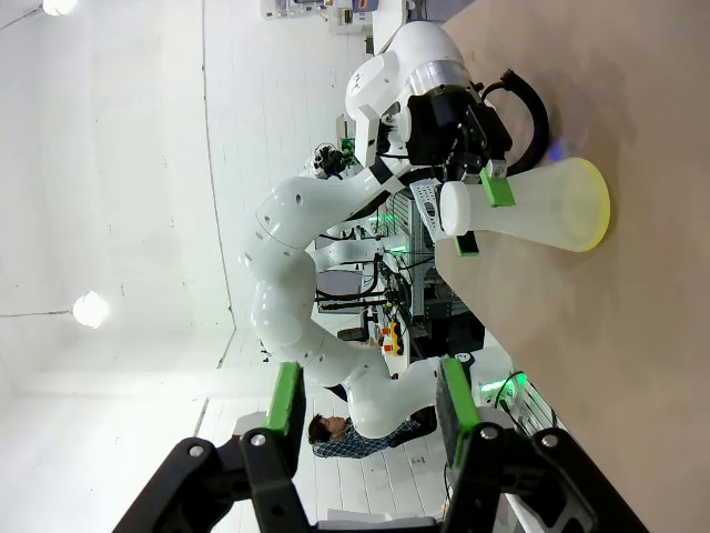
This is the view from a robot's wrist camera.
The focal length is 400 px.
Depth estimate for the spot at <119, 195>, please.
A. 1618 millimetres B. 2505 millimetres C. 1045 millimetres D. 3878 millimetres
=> D
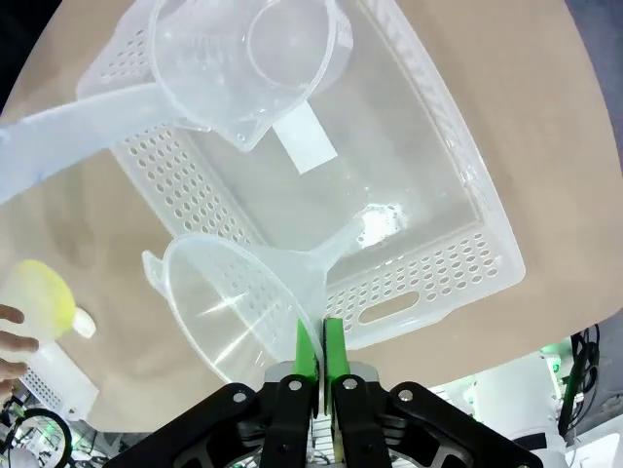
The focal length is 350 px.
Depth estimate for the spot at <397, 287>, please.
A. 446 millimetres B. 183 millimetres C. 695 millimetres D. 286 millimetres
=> D
